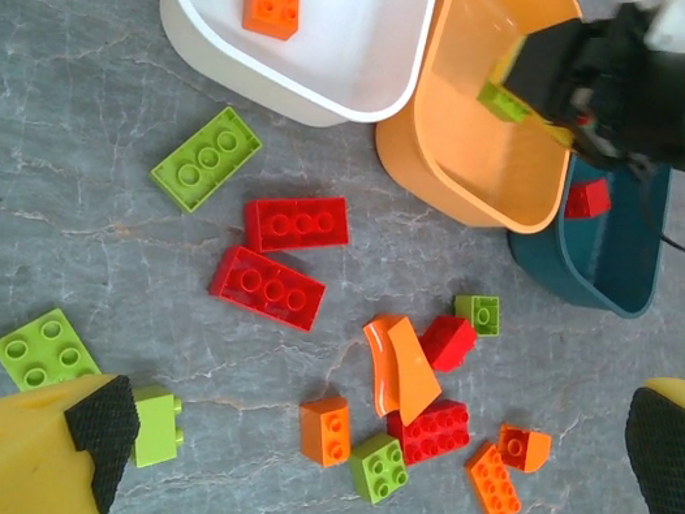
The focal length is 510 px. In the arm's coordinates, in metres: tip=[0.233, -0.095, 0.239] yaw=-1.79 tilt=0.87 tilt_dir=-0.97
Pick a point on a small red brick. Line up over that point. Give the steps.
Small red brick: pixel (449, 341)
Where the gripper would land: (116, 327)
Offset right in the image ≈ 0.216 m
Offset up in the image ≈ -0.019 m
Image right, in the arm's axes = (cos(yaw), sin(yaw)) = (cos(-1.79), sin(-1.79)) = (-0.217, -0.976)
Image up, in the arm's axes = (-sin(yaw), cos(yaw)) = (0.976, -0.217)
Move = offset right × image right + offset up × image up = 0.216 × (-0.217, -0.976) + (-0.019) × (0.976, -0.217) = (-0.065, -0.207) m
New position = tip + move = (0.233, -0.095) + (-0.065, -0.207) = (0.168, -0.302) m
Distance to move = √((-0.065)² + (-0.207)²) = 0.217 m
Lined up to begin with (within 0.02 m)? 0.217 ≥ 0.02, so no
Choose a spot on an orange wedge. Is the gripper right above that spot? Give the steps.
Orange wedge: pixel (408, 378)
Where the gripper would land: (116, 327)
Offset right in the image ≈ 0.176 m
Offset up in the image ≈ -0.041 m
Image right, in the arm's axes = (cos(yaw), sin(yaw)) = (cos(-1.79), sin(-1.79)) = (-0.217, -0.976)
Image up, in the arm's axes = (-sin(yaw), cos(yaw)) = (0.976, -0.217)
Move = offset right × image right + offset up × image up = 0.176 × (-0.217, -0.976) + (-0.041) × (0.976, -0.217) = (-0.078, -0.163) m
New position = tip + move = (0.233, -0.095) + (-0.078, -0.163) = (0.155, -0.258) m
Distance to move = √((-0.078)² + (-0.163)²) = 0.181 m
Lined up (within 0.02 m)? 0.181 ≥ 0.02, so no
